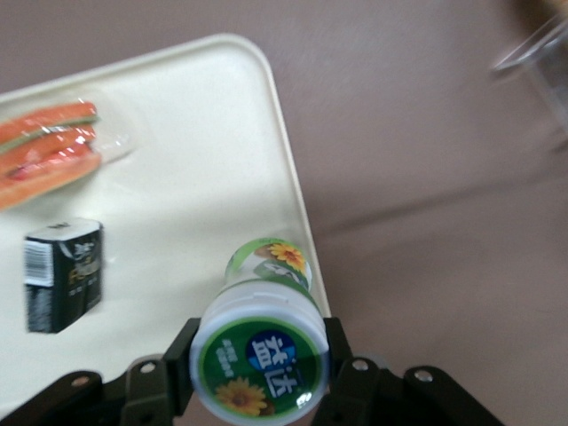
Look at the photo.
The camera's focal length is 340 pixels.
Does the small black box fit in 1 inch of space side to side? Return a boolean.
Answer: False
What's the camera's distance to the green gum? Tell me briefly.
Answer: The camera is 4.9 inches from the green gum.
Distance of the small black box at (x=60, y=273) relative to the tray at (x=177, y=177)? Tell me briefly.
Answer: 4.2 inches or so.
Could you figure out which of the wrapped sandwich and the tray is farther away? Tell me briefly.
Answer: I think the tray.
